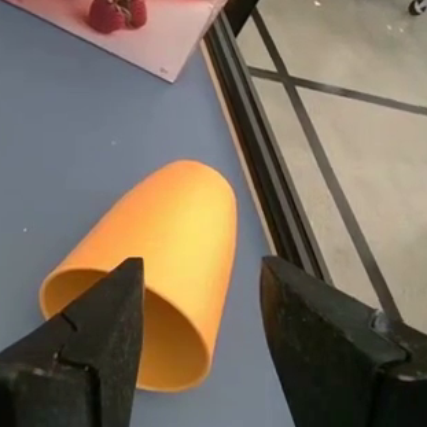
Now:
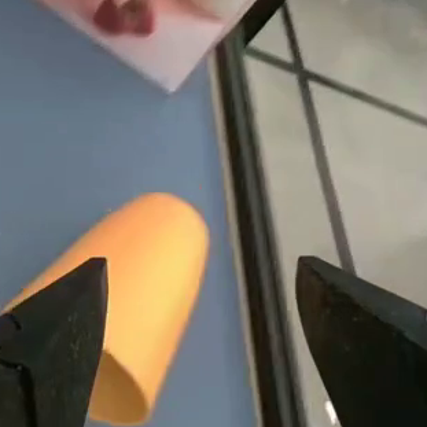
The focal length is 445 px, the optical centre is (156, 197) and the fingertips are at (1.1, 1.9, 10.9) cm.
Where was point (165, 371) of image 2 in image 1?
[218, 324]
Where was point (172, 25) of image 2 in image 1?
[162, 12]
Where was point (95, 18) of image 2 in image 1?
[87, 20]
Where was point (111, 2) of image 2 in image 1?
[102, 0]
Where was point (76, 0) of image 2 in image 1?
[66, 5]
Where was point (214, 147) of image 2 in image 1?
[222, 124]
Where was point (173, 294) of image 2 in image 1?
[212, 251]
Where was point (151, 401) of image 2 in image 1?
[211, 353]
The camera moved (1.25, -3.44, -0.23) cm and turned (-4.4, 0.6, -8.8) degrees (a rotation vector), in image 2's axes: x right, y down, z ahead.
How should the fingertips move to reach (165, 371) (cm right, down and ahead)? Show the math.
In image 1: (218, 324)
Lens distortion: small
Without the rotation = (218, 324) rotated by (4.4, -0.6, 8.8) degrees = (195, 295)
Shift in y = 295 − 371 = -76 px
Pixels from centre = 295 − 197 = 98 px
Depth = (focal length × move down − pixels from centre × move ahead) / shift = (445 × (-3.44) − 98 × (-0.23)) / (-76) = (-1530.8 − (-22.54)) / (-76) = -1508.26 / (-76) = 19.8 cm
Right of the camera = (x − centre x) × depth / focal length = (165 − 156) × 19.8 / 445 = 0.4 cm
Down from the camera = (y − centre y) × depth / focal length = (371 − 197) × 19.8 / 445 = 7.7 cm
From the fingertips = (right, down, depth) − fingertips = (0.4, 7.7, 19.8) − (1.1, 1.9, 10.9) = (-0.7, 5.8, 8.9) cm
Between the fingers? no
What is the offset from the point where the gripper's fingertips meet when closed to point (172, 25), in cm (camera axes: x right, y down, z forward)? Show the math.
In image 1: (162, 12)
Lens distortion: small
Without the rotation = (162, 12) rotated by (4.4, -0.6, 8.8) degrees = (189, -26)
Shift in y = -26 − 25 = -51 px
Pixels from centre = -26 − 197 = -223 px
Depth = (focal length × move down − pixels from centre × move ahead) / shift = (445 × (-3.44) − (-223) × (-0.23)) / (-51) = (-1530.8 − 51.29) / (-51) = -1582.09 / (-51) = 31.0 cm
Right of the camera = (x − centre x) × depth / focal length = (172 − 156) × 31.0 / 445 = 1.1 cm
Down from the camera = (y − centre y) × depth / focal length = (25 − 197) × 31.0 / 445 = -12.0 cm
From the fingertips = (right, down, depth) − fingertips = (1.1, -12.0, 31.0) − (1.1, 1.9, 10.9) = (0.0, -13.9, 20.1) cm
Between the fingers? no
